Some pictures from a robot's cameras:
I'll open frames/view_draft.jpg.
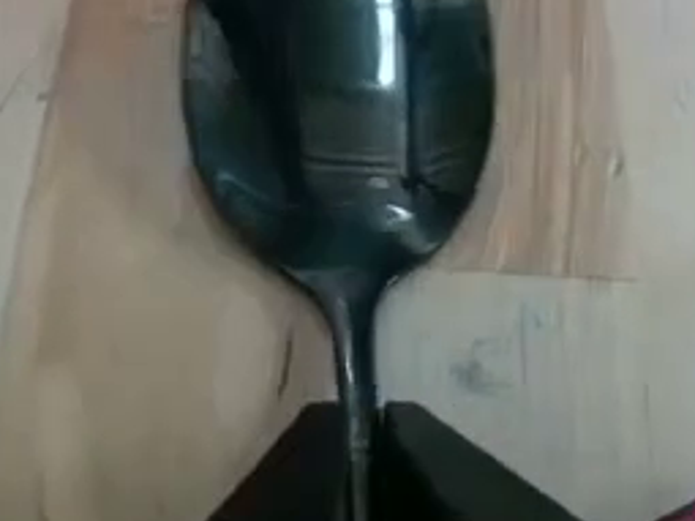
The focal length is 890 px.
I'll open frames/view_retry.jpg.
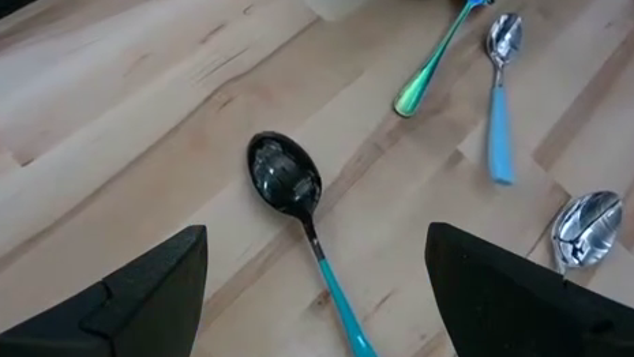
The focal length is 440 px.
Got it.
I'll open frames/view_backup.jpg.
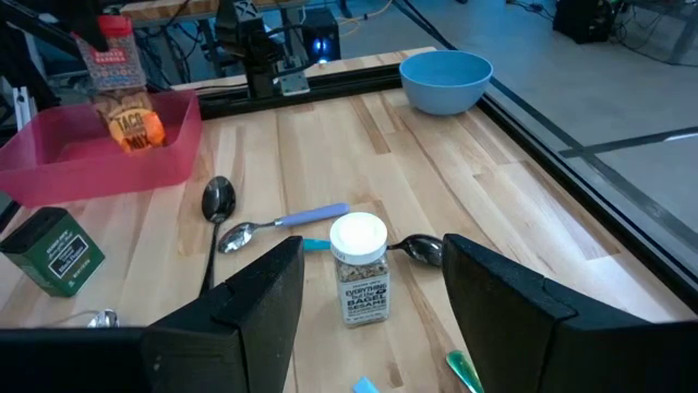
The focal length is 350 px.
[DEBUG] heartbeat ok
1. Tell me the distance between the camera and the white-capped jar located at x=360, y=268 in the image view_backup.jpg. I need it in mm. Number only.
275
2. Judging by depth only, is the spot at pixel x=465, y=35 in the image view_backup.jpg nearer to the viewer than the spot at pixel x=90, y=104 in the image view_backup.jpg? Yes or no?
no
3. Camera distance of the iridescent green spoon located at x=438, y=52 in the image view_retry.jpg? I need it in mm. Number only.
348
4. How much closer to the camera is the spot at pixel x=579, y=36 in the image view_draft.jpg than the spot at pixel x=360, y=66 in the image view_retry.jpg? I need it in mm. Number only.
204
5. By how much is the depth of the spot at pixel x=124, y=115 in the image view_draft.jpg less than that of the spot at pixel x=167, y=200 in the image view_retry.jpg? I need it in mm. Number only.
146
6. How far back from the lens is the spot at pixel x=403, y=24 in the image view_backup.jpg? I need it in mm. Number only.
3520
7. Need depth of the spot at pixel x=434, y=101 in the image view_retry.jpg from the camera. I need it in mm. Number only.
344
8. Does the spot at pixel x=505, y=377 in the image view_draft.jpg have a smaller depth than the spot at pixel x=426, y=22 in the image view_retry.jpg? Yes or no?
yes
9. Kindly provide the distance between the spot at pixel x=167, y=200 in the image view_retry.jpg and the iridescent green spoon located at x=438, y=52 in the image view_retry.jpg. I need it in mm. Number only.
232
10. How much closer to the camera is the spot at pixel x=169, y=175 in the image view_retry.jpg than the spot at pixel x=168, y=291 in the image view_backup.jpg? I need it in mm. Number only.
108
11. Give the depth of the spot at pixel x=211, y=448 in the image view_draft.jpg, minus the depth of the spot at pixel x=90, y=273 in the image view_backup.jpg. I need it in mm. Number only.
-301
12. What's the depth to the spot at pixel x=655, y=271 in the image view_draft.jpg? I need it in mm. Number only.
116
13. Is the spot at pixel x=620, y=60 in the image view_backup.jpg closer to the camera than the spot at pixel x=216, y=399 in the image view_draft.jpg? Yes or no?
no
